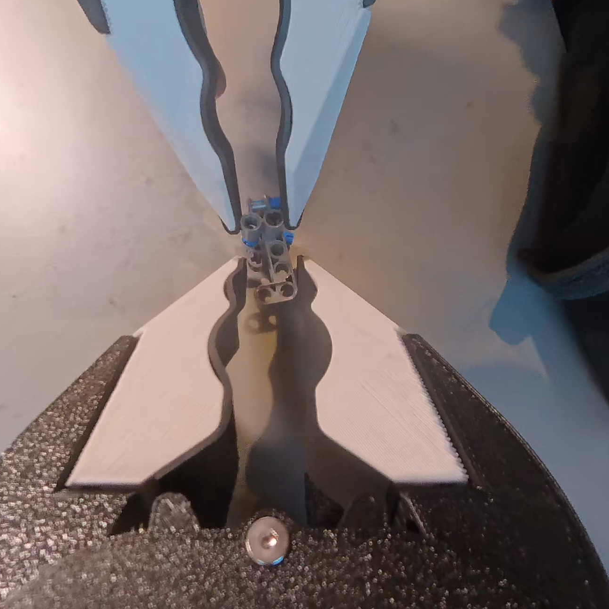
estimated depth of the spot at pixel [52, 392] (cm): 13.4
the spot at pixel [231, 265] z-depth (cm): 12.5
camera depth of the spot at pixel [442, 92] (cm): 19.9
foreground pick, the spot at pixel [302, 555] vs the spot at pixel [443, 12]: spot at pixel [302, 555]
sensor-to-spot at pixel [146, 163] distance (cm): 16.4
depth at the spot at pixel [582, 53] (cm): 20.3
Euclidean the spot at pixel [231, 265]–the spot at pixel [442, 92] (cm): 15.3
